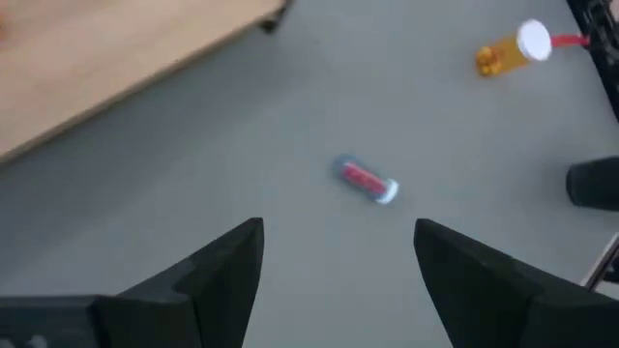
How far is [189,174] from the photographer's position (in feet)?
0.88

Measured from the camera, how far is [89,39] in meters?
0.21

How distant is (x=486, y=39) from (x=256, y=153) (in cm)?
34.1

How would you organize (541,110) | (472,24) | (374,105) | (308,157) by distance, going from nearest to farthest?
(308,157) → (374,105) → (472,24) → (541,110)

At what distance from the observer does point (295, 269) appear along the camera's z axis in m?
0.30

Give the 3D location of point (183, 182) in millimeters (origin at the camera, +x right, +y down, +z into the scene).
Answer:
(-109, 4, 265)

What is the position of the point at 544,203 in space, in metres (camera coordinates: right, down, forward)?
(0.319, 0.036, 0.427)

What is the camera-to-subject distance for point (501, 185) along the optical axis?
0.40 metres

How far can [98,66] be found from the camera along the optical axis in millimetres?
208

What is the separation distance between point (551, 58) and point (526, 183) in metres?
0.19

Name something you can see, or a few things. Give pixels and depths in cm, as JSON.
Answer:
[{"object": "red bottle", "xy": [368, 181], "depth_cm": 31.2}, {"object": "orange bottle", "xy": [512, 50], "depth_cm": 35.4}]

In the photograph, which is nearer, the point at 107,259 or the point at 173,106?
the point at 107,259

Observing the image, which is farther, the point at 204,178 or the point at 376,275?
the point at 376,275

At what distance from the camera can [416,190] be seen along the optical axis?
35.1 centimetres

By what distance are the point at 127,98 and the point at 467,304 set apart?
27.5 centimetres

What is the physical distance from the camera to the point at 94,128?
0.24m

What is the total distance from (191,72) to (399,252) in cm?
27.3

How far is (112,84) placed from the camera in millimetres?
210
